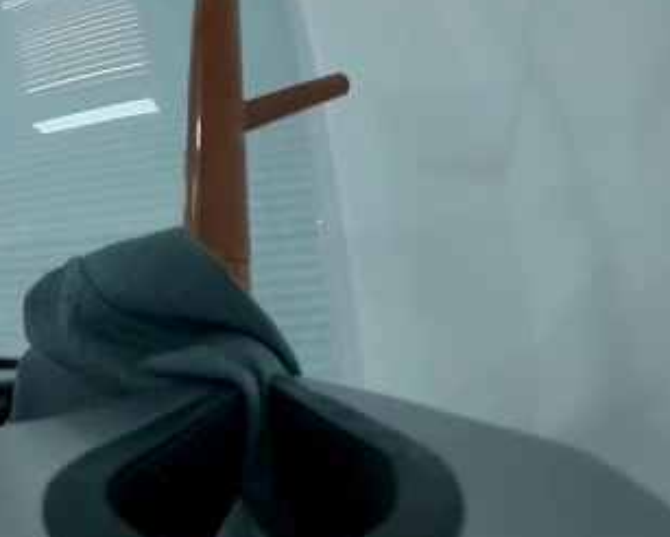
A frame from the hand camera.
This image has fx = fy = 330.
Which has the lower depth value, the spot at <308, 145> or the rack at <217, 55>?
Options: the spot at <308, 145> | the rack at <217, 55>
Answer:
the rack at <217, 55>
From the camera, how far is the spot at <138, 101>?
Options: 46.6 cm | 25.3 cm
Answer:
46.6 cm
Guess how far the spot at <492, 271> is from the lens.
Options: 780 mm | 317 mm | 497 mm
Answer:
497 mm
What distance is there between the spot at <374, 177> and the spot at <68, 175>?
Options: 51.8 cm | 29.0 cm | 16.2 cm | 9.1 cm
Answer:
51.8 cm
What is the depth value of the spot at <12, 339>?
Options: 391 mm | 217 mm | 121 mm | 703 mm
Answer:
391 mm
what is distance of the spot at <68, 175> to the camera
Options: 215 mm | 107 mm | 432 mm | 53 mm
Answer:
432 mm
